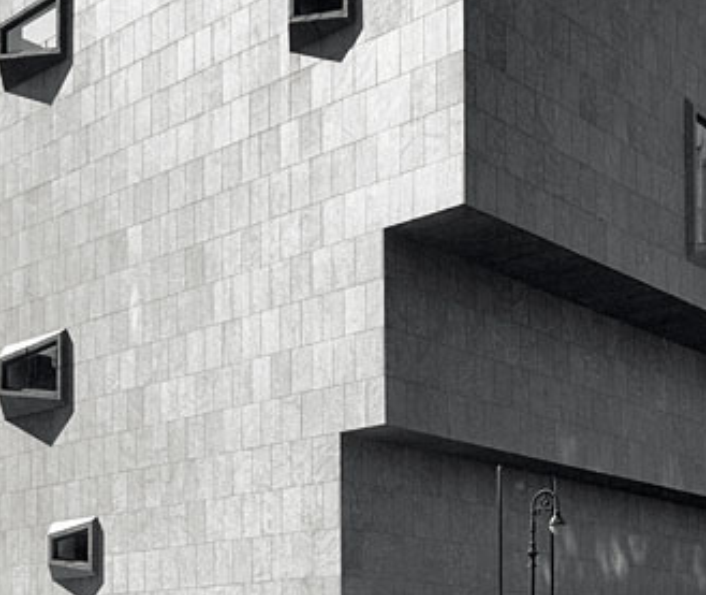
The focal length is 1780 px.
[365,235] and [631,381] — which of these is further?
[631,381]

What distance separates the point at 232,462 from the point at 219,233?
304 inches

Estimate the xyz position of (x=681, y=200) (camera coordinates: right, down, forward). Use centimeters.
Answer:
(1205, -355, 6509)

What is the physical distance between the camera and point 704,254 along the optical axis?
217ft

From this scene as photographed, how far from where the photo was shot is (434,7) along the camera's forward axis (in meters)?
53.5

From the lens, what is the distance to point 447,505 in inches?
2340

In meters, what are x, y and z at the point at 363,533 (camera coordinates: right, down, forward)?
(0.34, 7.35, 55.65)

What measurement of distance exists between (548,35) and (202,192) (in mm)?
12902

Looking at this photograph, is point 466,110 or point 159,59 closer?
point 466,110

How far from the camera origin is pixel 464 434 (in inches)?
2253

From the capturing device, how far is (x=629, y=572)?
6897 centimetres

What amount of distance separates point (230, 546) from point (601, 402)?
50.3 ft

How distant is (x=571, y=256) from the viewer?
58555mm

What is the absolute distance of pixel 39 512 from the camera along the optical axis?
218 feet

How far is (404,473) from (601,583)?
517 inches

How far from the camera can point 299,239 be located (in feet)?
188

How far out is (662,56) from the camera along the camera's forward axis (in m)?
64.3

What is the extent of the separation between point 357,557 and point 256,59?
1674cm

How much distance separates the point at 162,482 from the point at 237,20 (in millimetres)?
15960

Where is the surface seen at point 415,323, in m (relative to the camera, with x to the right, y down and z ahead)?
(1.95, 0.80, 55.71)
